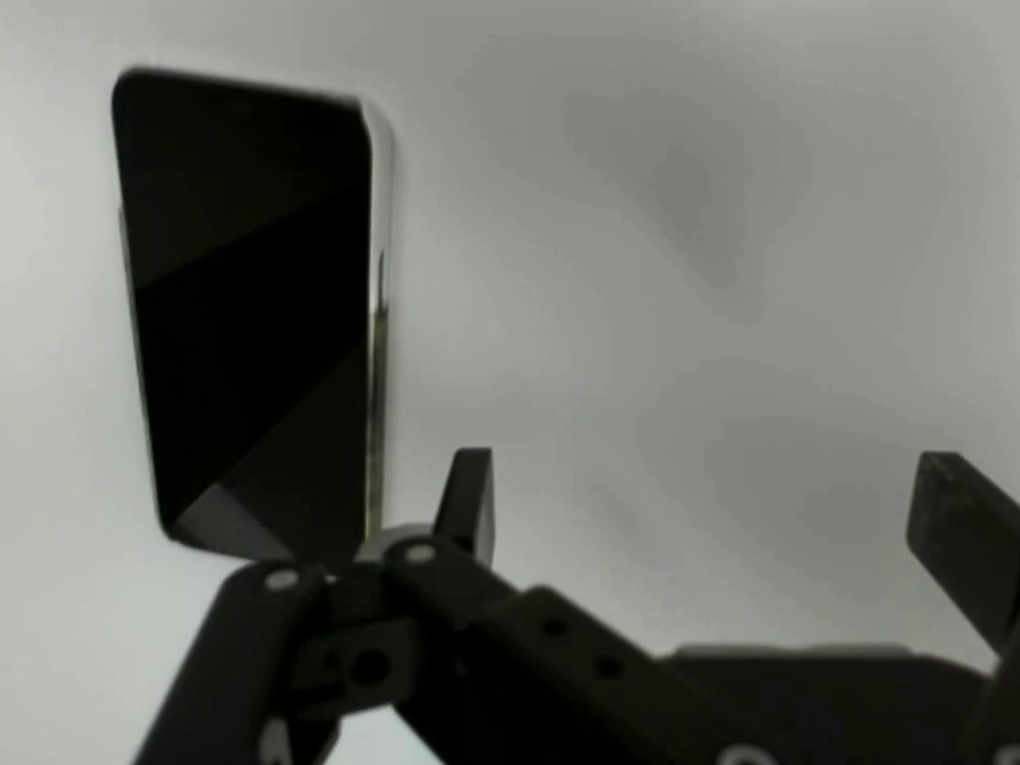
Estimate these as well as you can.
How wide is the phone from the gripper's point of view? (in inches)
Answer: I'd estimate 3.1in.
What's the distance from my viewpoint to the phone? (in inches)
Answer: I'd say 8.2in.
